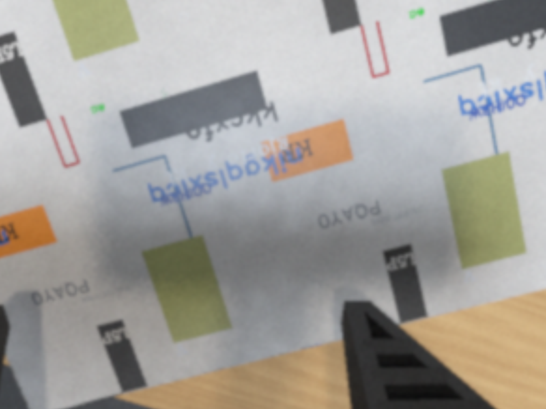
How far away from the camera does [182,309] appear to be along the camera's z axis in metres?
0.167

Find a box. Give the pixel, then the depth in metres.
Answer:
(326, 99), 0.154 metres

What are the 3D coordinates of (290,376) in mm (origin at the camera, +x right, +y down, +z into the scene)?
(5, 52, 222)

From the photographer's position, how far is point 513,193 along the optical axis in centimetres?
16.3

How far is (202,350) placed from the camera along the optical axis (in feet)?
0.559

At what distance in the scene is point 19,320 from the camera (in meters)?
0.166

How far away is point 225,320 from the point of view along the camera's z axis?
0.168m

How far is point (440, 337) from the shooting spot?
0.721ft

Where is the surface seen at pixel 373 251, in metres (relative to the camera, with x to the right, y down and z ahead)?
(0.022, 0.011, 0.165)

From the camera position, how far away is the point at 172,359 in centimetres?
17.1

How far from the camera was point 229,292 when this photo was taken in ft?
0.546
